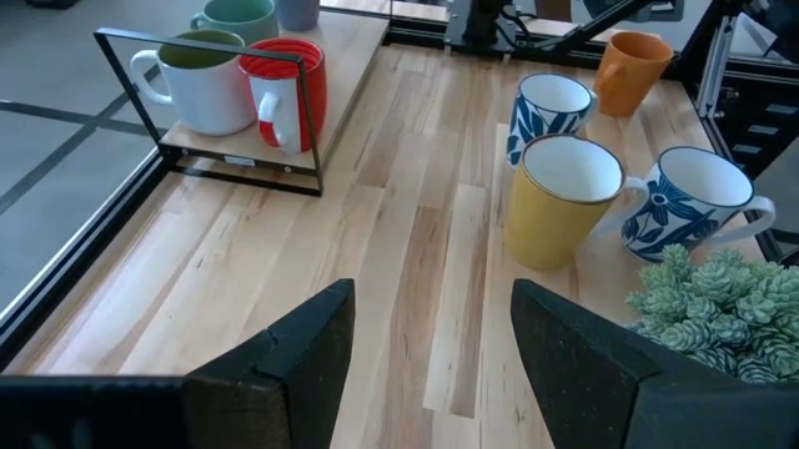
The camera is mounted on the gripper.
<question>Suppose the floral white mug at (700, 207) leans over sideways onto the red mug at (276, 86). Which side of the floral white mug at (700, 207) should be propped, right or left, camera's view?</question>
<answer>left</answer>
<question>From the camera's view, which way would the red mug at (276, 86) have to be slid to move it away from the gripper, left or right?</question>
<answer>left</answer>
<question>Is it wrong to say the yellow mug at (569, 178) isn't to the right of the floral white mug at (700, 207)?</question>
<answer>no</answer>
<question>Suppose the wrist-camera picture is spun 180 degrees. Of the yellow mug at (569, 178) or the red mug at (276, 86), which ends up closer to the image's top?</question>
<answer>the yellow mug</answer>
